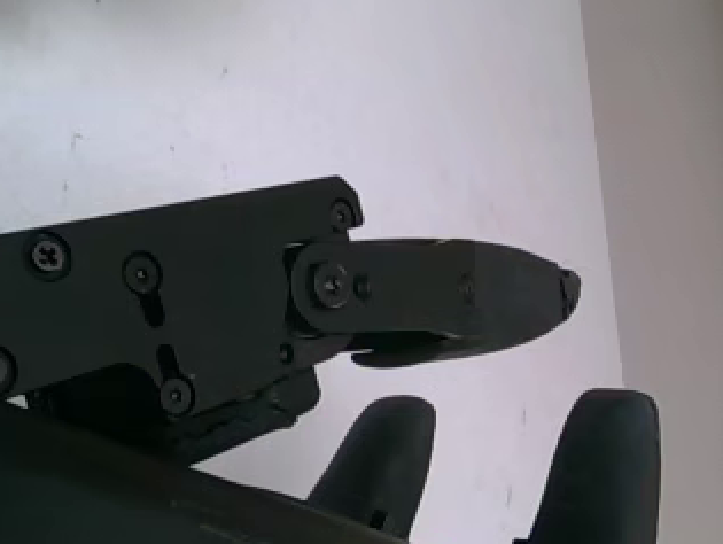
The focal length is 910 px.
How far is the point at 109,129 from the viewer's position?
0.262 meters

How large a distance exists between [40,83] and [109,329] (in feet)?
0.581

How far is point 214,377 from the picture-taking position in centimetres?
9.5

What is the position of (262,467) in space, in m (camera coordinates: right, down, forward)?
(-0.030, 0.059, 0.273)

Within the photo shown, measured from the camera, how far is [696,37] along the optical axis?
68.6cm

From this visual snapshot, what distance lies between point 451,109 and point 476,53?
2.39 inches

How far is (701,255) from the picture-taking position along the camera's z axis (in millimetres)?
639

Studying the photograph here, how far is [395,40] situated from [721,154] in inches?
13.19

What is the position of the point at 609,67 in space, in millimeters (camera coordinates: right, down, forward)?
(195, -160, 710)

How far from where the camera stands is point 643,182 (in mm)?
673

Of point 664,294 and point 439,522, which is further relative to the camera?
point 664,294

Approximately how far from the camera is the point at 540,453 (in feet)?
1.492

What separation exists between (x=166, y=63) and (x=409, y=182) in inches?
5.78

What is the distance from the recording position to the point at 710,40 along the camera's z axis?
681mm

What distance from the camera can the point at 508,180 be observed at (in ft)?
1.673

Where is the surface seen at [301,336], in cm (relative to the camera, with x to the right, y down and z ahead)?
(-0.7, 0.7, 10.3)

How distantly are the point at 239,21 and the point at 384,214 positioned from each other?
99 mm

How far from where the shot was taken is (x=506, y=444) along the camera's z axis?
42.4 cm

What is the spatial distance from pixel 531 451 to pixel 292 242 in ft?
1.203
